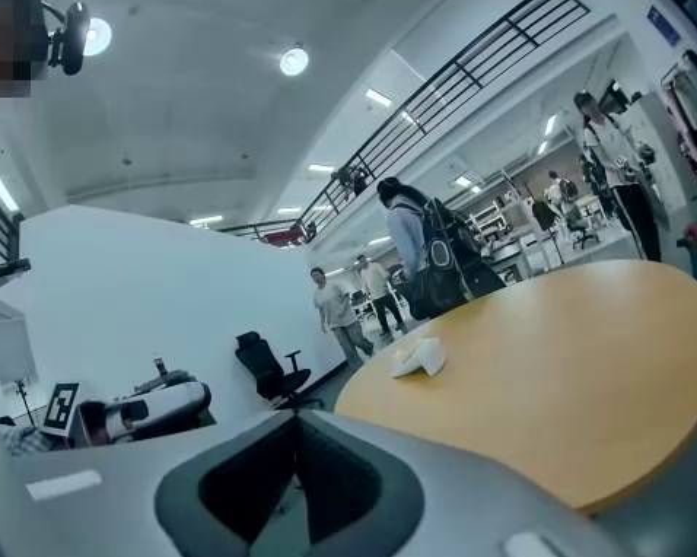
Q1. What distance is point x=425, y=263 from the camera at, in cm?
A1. Roughly 131.3cm from the viewpoint.

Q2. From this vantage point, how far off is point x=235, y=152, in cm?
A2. It's about 428.7cm away.

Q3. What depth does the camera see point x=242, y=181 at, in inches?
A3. Depth: 202.3in.

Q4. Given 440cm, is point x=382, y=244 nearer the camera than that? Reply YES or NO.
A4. NO

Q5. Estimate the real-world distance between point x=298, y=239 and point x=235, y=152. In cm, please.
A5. 250.6cm or so.

